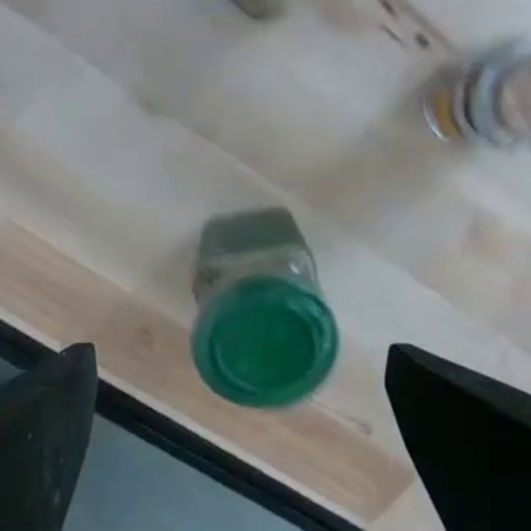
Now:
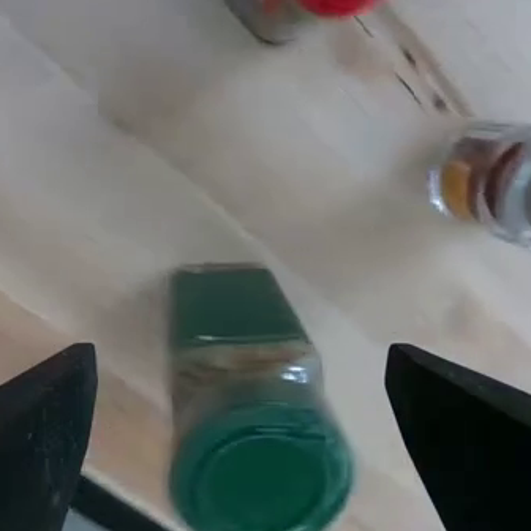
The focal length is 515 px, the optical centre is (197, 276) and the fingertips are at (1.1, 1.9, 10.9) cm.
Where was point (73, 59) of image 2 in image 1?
[105, 61]
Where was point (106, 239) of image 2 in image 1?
[149, 203]
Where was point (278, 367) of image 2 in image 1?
[278, 263]
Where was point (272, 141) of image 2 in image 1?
[278, 100]
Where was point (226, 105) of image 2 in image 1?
[234, 76]
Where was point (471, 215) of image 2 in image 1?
[457, 132]
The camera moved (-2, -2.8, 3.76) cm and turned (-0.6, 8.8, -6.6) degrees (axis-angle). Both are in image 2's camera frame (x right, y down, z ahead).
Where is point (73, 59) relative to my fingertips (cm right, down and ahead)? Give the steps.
Match in image 1: (105, 61)
Lens distortion: small
With the camera's turn undone = (105, 61) rotated by (0.6, -8.8, 6.6) degrees = (47, 32)
Shift in y = 32 - 59 = -27 px
Pixels from centre = 32 - 276 = -244 px
Depth = (focal length * move down - pixels from centre * move ahead) / shift = (515 * (-2.8) - (-244) * 3.76) / (-27) = (-1442 - (-917.44)) / (-27) = -524.56 / (-27) = 19.4 cm
Right of the camera = (x - centre x) * depth / focal length = (73 - 197) * 19.4 / 515 = -4.7 cm
Down from the camera = (y - centre y) * depth / focal length = (59 - 276) * 19.4 / 515 = -8.2 cm
Offset = (right, down, depth) - fingertips = (-4.7, -8.2, 19.4) - (1.1, 1.9, 10.9) = (-5.8, -10.1, 8.5) cm
Between the fingers? no
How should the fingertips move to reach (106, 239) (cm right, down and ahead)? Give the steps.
Match in image 1: (149, 203)
Lens distortion: small
With the camera's turn undone = (149, 203) rotated by (0.6, -8.8, 6.6) degrees = (77, 186)
Shift in y = 186 - 239 = -53 px
Pixels from centre = 186 - 276 = -90 px
Depth = (focal length * move down - pixels from centre * move ahead) / shift = (515 * (-2.8) - (-90) * 3.76) / (-53) = (-1442 - (-338.4)) / (-53) = -1103.6 / (-53) = 20.8 cm
Right of the camera = (x - centre x) * depth / focal length = (106 - 197) * 20.8 / 515 = -3.7 cm
Down from the camera = (y - centre y) * depth / focal length = (239 - 276) * 20.8 / 515 = -1.5 cm
Offset = (right, down, depth) - fingertips = (-3.7, -1.5, 20.8) - (1.1, 1.9, 10.9) = (-4.8, -3.4, 9.9) cm
Between the fingers? no
